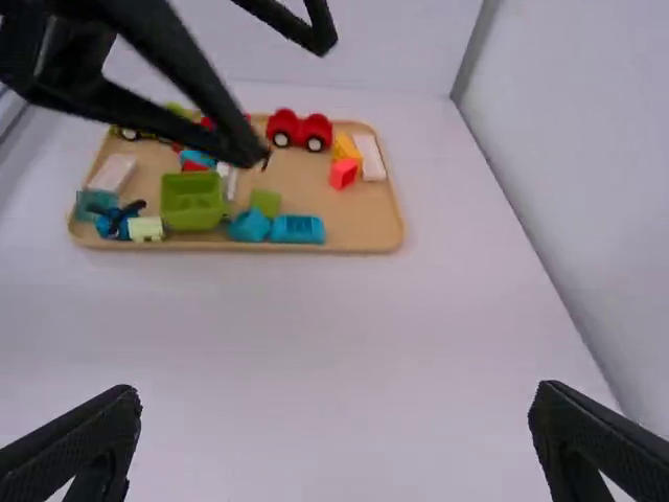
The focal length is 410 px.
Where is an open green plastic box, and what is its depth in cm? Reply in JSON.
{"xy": [193, 202], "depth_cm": 46.9}
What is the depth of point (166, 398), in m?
0.35
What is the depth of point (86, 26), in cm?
12.3
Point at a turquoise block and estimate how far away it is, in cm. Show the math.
Position in the image: (298, 229)
Edges: (271, 229), (324, 229)
Span in the image = 324 - 271 = 53 px
Physical span ≈ 6.0 cm
Distance = focal length × physical span / span in the image = 410 × 6.0 / 53 = 46.4 cm
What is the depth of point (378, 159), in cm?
58.8
